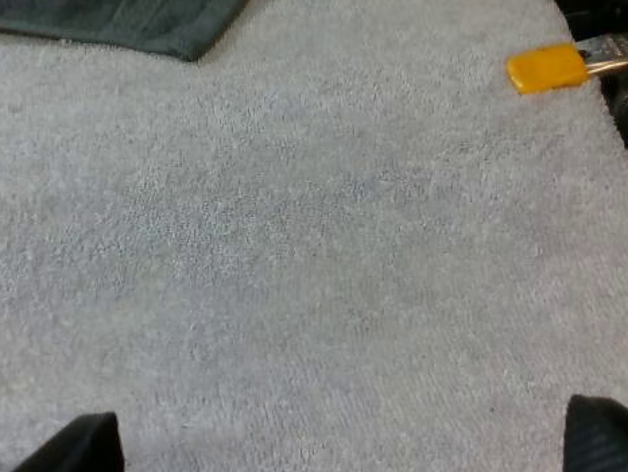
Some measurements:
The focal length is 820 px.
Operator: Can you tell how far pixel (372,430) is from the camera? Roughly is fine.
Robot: 12 inches.
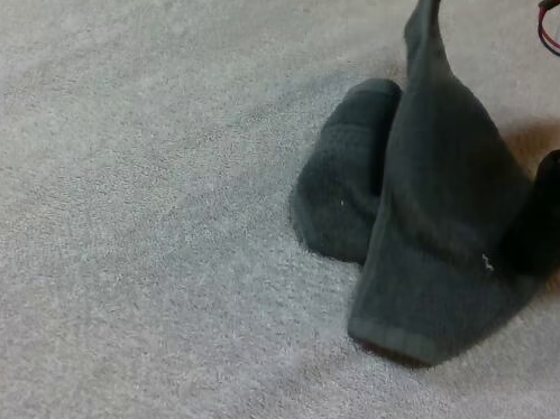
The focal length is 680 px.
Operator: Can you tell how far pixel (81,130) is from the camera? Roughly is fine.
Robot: 17 inches.
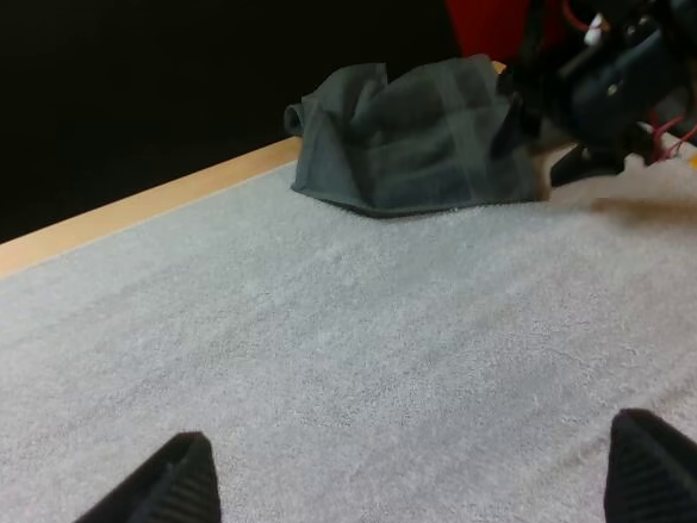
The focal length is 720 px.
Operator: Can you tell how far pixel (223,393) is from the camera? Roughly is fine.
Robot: 18 inches.
